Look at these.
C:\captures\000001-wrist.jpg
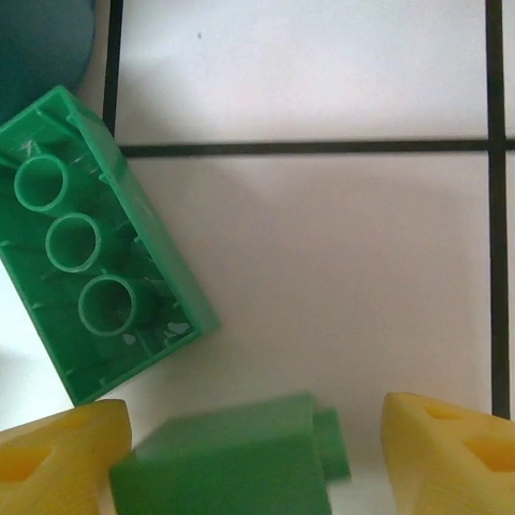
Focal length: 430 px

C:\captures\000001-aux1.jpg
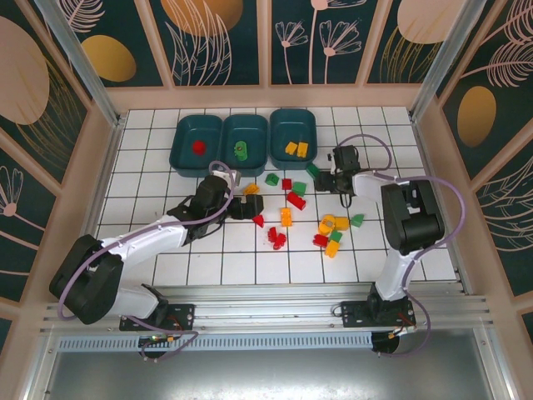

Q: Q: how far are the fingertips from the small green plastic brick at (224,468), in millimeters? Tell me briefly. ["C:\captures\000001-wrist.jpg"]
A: Close to 20 mm.
